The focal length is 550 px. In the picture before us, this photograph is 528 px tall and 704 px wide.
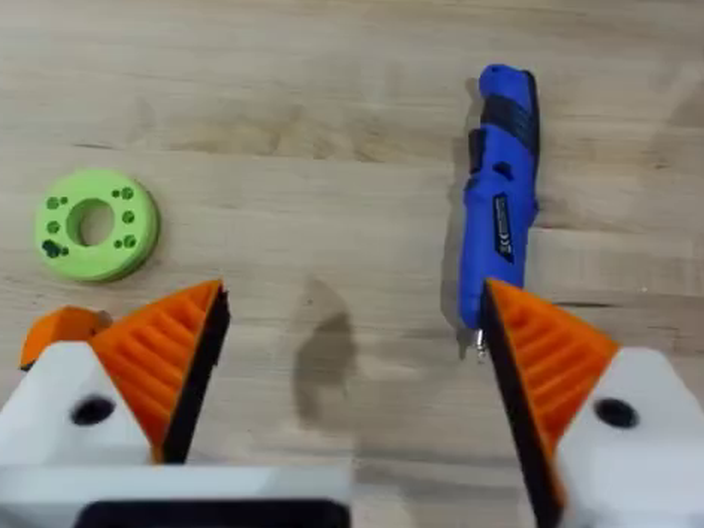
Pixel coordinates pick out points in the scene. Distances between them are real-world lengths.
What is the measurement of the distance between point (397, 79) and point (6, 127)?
12.89 inches

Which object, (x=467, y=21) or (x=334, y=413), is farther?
(x=467, y=21)

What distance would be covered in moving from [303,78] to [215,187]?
4.62 inches

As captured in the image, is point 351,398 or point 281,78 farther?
point 281,78

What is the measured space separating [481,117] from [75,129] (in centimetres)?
33.4

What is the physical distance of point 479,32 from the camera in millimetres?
458

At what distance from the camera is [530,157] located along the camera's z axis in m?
0.40

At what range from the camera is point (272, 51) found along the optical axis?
0.46 meters

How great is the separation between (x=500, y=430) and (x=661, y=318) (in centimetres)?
15.0

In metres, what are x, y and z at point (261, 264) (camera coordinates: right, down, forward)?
(-0.071, 0.001, 0.426)

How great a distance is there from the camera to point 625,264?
1.394 ft

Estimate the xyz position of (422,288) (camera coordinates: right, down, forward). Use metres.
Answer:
(0.054, 0.019, 0.422)

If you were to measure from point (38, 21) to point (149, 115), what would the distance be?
0.14 metres

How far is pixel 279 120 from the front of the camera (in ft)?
1.46

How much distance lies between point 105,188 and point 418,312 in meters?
0.26

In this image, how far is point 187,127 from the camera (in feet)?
1.46

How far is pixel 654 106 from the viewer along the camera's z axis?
44.6 centimetres

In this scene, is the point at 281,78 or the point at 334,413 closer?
the point at 334,413

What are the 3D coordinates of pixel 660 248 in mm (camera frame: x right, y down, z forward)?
(239, -12, 427)

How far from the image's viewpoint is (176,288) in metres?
0.42

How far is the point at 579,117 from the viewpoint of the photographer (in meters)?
0.45
